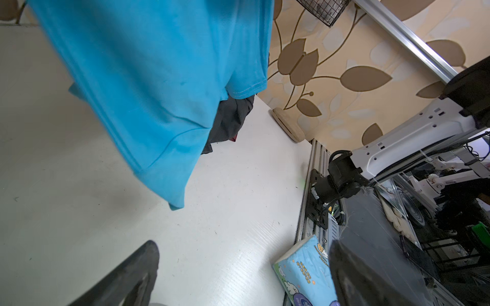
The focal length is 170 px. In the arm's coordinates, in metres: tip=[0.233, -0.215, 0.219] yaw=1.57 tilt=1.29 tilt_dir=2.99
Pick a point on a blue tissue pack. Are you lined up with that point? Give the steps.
Blue tissue pack: pixel (304, 270)
Going straight down, the gripper lands at: (167, 301)
Error right in the picture ~ 0.197 m
Error up in the picture ~ 0.041 m
Picture right, in the arm's axes = (cos(yaw), sin(yaw)) = (cos(1.57), sin(1.57)) = (0.001, 1.000)
Picture up, in the arm's axes = (-sin(yaw), cos(yaw)) = (-1.000, 0.001)
Move = error right * picture right + error up * picture up = 0.197 * (0.001, 1.000) + 0.041 * (-1.000, 0.001) = (-0.041, 0.197) m
New position = tip + move = (0.233, -0.215) + (-0.041, 0.197) = (0.192, -0.018) m
Distance to move = sqrt((-0.041)**2 + 0.197**2) = 0.201 m
Lined up (within 0.02 m)? 0.201 >= 0.02, so no
